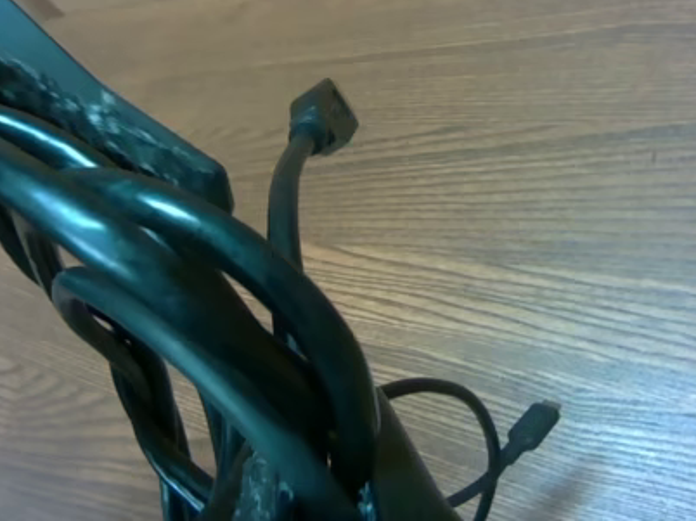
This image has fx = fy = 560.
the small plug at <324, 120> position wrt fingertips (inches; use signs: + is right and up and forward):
-0.3, +1.2, +2.7
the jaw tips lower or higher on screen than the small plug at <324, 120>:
lower
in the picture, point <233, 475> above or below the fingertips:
below
